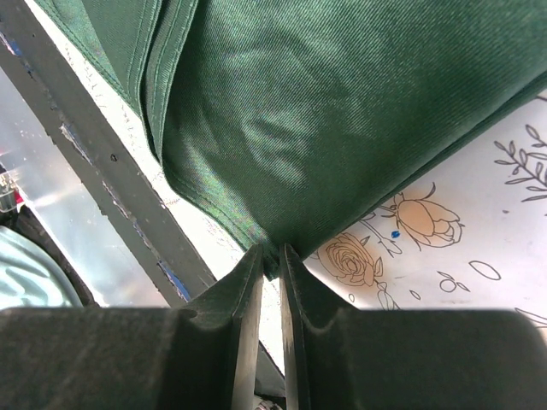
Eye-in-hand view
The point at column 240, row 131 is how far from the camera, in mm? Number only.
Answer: 131
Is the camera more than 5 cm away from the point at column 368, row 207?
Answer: Yep
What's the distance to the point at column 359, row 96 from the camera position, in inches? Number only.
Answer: 3.6
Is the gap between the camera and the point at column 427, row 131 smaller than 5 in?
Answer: Yep
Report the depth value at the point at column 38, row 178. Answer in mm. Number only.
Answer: 438
